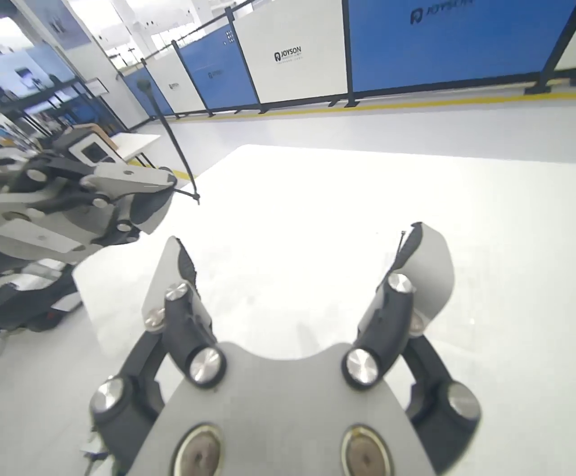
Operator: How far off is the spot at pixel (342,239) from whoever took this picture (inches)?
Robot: 12.6
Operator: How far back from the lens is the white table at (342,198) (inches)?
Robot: 15.1
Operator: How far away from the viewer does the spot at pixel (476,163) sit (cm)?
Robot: 35.0
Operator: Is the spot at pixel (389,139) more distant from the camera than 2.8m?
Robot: No.
